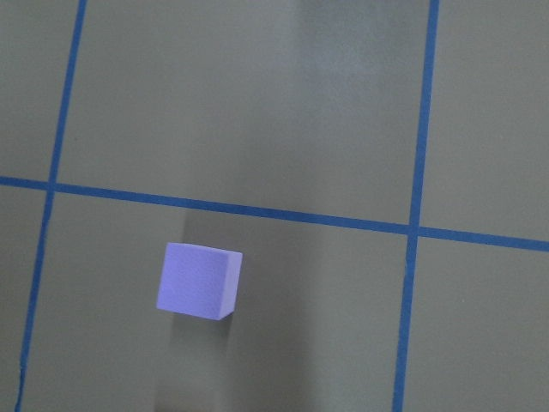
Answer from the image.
Query: Need depth of pixel (432, 288) from the camera. (in centimetres) Answer in a sentence.
Result: The z-distance from the camera to pixel (432, 288) is 39.8 cm.
Query: Which one is more in the foreground, pixel (218, 313) or pixel (385, 155)? Answer in a sentence.
Result: Between pixel (385, 155) and pixel (218, 313), the nearer to the camera turns out to be pixel (218, 313).
Query: Compute the depth of pixel (171, 198) in camera coordinates. (in centimetres) Answer in a sentence.
Result: Judging by eye, pixel (171, 198) is 43.5 cm from the camera.
